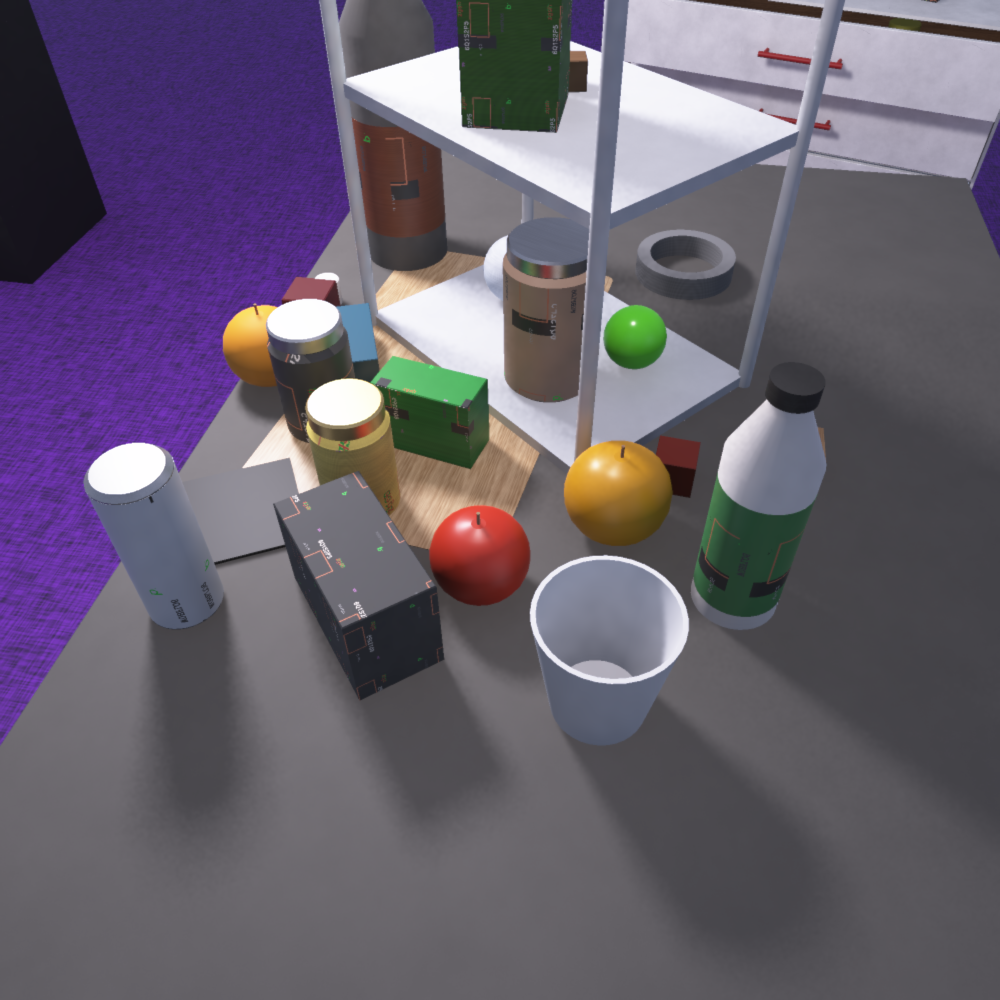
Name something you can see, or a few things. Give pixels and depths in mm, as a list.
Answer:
- box (362, 583): 520 mm

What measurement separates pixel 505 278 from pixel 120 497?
0.341 meters

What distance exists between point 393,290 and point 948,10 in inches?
55.88

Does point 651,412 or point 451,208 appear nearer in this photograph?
point 651,412

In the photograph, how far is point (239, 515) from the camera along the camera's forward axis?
668 millimetres

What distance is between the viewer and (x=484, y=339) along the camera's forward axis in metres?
0.815

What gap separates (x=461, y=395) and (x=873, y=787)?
1.290 ft

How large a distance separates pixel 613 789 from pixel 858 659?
195 mm

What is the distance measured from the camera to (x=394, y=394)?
67.9cm

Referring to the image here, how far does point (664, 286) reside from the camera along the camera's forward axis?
877 mm

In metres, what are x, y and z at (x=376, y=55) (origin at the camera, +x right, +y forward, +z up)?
(-0.112, 0.768, 0.402)

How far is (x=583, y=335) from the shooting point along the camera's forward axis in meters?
0.584

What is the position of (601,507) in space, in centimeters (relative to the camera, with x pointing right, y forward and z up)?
(7.2, 59.8, -0.5)

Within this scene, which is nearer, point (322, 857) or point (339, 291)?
point (322, 857)

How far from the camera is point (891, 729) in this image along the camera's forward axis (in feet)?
1.756

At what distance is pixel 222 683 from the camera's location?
565 millimetres

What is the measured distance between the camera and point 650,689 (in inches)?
18.73

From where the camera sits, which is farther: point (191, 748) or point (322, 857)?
point (191, 748)
